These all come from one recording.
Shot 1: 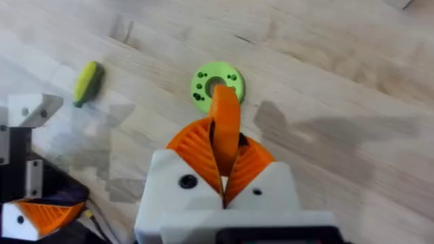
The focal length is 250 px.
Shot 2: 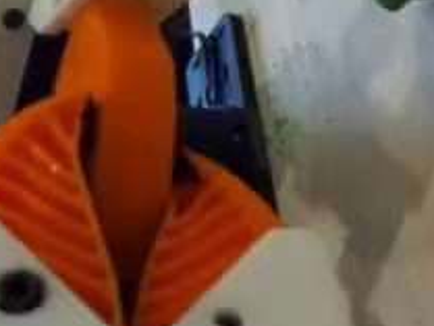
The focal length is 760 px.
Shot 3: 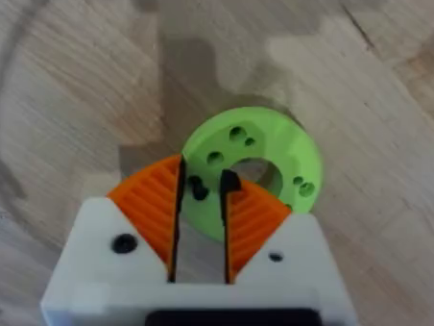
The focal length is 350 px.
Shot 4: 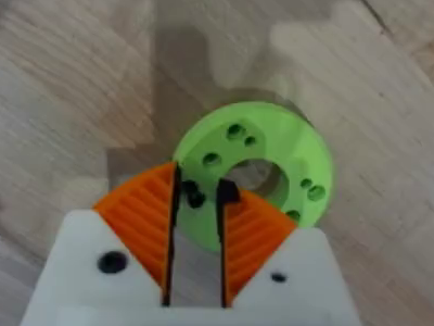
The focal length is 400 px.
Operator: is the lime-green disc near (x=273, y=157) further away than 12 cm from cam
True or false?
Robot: true
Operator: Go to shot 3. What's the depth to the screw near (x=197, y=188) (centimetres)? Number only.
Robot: 19.8
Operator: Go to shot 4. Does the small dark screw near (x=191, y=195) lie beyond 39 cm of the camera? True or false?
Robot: false
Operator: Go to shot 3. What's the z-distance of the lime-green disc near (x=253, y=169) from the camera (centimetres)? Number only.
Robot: 21.5
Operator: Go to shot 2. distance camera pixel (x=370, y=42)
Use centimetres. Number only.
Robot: 37.9
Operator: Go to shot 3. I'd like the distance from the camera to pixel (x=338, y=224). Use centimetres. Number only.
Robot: 25.7
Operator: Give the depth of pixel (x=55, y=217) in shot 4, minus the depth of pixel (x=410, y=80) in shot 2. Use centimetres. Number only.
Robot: -12.5
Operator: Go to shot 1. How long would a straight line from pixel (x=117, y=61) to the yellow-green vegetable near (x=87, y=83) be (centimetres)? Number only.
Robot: 6.7
